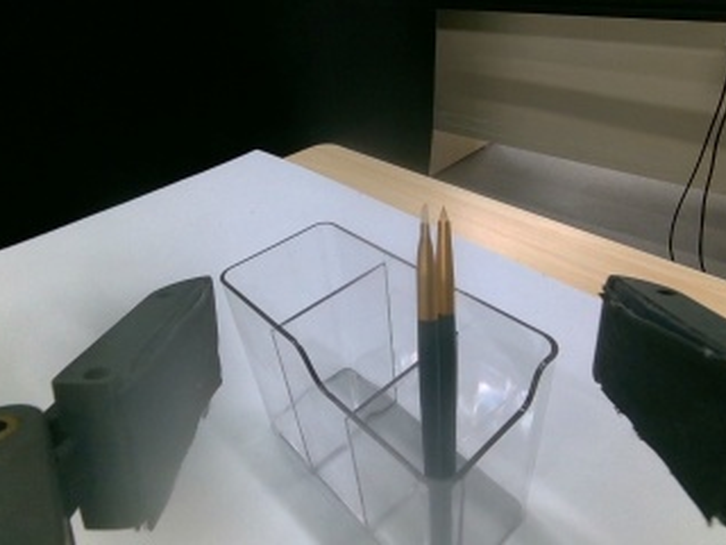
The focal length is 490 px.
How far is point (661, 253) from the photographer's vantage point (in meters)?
1.44

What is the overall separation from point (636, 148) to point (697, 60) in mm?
245

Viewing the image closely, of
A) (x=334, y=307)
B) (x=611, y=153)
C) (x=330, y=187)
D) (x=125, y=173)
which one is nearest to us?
(x=334, y=307)

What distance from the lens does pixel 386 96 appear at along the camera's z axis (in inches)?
47.40

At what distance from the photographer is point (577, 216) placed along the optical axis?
64.57 inches

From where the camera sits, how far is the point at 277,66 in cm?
95.8

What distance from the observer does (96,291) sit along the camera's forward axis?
390mm

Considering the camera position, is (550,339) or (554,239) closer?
(550,339)

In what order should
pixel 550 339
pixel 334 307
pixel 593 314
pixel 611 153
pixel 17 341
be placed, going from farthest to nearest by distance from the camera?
pixel 611 153 > pixel 17 341 > pixel 593 314 > pixel 334 307 > pixel 550 339

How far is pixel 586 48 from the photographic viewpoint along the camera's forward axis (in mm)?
1282

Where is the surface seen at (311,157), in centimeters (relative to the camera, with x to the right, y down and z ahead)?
(-6.4, -14.5, 62.3)

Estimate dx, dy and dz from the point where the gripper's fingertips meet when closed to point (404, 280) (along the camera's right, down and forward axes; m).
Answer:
(0.009, -0.003, 0.098)

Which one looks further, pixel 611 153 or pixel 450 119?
pixel 450 119

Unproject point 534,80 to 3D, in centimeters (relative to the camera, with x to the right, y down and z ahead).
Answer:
(49.7, -55.7, 142.1)

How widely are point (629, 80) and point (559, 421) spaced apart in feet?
4.20

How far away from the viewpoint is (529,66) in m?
1.41

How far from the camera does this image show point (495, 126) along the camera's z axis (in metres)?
1.57

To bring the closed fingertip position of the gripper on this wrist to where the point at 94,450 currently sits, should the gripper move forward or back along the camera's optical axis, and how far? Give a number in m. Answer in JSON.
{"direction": "back", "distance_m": 0.048}

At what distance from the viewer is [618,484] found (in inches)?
8.70

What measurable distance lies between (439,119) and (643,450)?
161.5 centimetres

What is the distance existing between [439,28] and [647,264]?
4.622 ft

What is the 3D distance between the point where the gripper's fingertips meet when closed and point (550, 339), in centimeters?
7.3

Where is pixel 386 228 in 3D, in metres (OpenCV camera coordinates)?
(0.020, -0.038, 0.422)

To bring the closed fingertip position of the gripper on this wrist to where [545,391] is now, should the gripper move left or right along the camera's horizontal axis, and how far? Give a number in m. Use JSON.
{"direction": "right", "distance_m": 0.051}

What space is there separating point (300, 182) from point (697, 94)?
111.8cm

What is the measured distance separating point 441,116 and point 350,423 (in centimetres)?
167.6

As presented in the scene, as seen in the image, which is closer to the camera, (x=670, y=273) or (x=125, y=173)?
(x=670, y=273)
